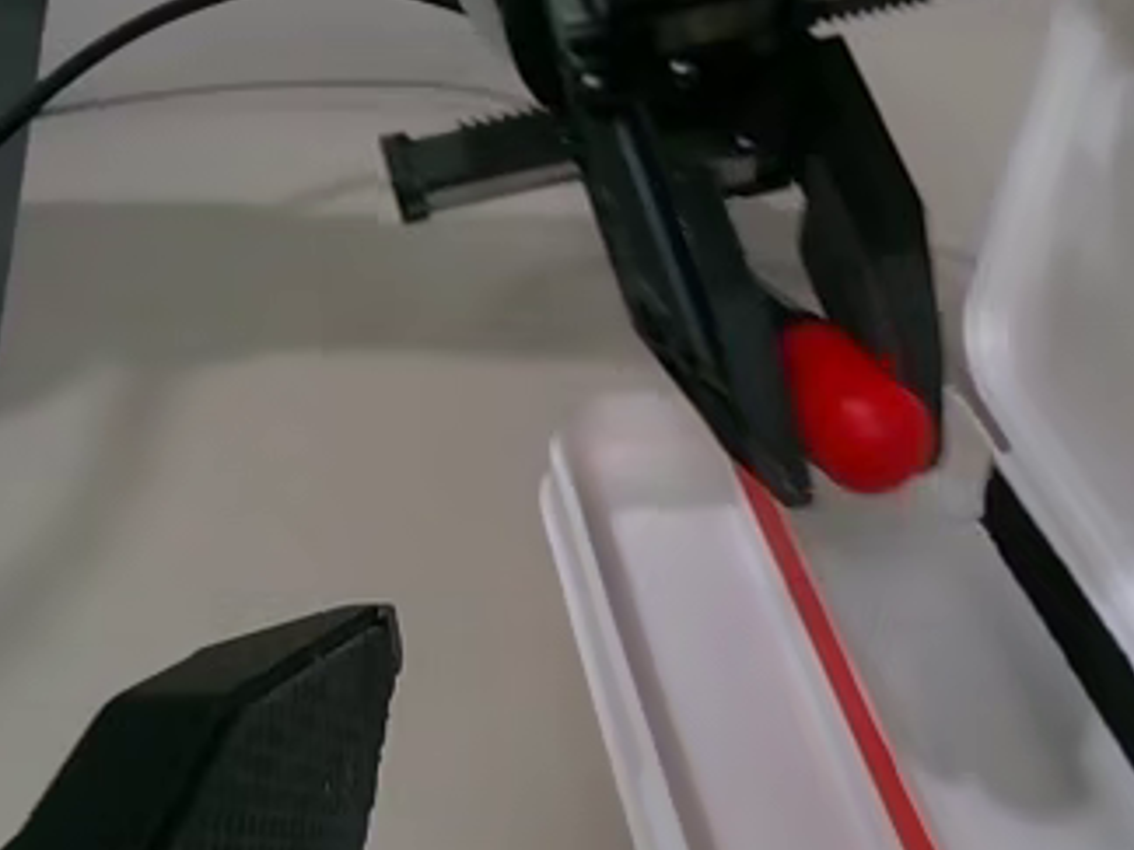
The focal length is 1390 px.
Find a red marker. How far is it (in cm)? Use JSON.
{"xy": [866, 431], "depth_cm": 20.2}
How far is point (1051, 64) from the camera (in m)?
0.249
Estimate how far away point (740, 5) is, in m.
0.217
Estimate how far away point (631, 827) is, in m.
0.212
